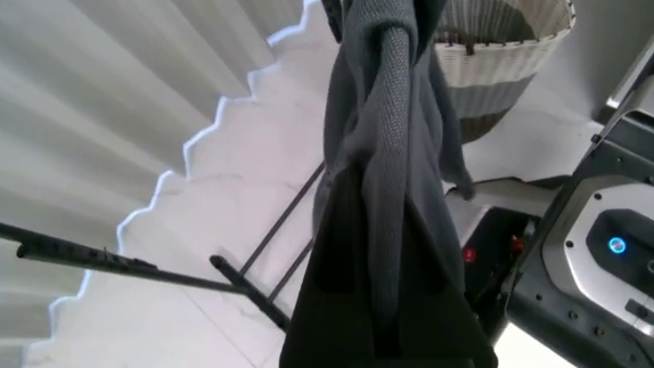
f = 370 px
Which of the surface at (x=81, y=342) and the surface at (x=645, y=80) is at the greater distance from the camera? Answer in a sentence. Comparing the surface at (x=645, y=80) and the surface at (x=81, y=342), the more distant object is the surface at (x=81, y=342).
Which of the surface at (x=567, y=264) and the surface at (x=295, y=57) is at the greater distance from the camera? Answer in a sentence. Comparing the surface at (x=295, y=57) and the surface at (x=567, y=264), the more distant object is the surface at (x=295, y=57).
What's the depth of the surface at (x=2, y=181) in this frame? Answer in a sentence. The range from the camera to the surface at (x=2, y=181) is 105.7 centimetres.
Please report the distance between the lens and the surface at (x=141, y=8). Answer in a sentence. The depth of the surface at (x=141, y=8) is 109.8 centimetres.
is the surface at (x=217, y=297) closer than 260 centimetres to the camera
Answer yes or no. yes
